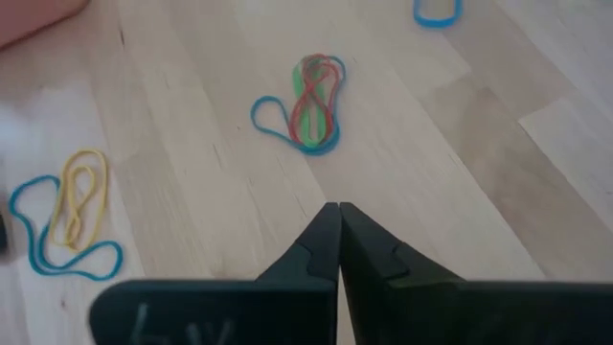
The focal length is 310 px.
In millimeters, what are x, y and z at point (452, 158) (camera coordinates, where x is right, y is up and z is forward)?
(101, 9, 212)

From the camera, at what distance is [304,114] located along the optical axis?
9.41 inches

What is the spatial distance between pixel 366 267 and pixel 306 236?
1.7 cm

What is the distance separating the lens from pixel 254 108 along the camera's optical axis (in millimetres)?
248

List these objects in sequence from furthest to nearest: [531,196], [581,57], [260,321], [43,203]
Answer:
[43,203] → [581,57] → [531,196] → [260,321]

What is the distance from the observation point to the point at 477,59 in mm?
230

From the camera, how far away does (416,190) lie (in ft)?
0.689

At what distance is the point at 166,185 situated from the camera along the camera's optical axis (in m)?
0.240

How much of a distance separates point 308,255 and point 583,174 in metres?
0.219

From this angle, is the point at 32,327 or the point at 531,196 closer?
the point at 531,196

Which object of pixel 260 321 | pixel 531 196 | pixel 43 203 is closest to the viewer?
pixel 260 321

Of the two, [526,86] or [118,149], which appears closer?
[526,86]

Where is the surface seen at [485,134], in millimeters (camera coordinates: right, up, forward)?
(125, 25, 214)

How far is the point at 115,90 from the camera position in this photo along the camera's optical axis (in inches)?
10.84

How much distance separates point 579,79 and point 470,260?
150mm

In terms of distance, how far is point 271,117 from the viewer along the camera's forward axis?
9.57 inches

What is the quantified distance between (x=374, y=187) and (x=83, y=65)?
0.289 metres

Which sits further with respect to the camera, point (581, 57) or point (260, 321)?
point (581, 57)

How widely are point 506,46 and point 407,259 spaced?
23.6 centimetres

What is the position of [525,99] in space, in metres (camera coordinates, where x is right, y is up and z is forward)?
(0.155, 0.051, 0.216)

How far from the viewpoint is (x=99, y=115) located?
0.886ft

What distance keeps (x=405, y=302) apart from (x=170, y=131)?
9.66 inches

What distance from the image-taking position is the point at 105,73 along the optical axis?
0.283m
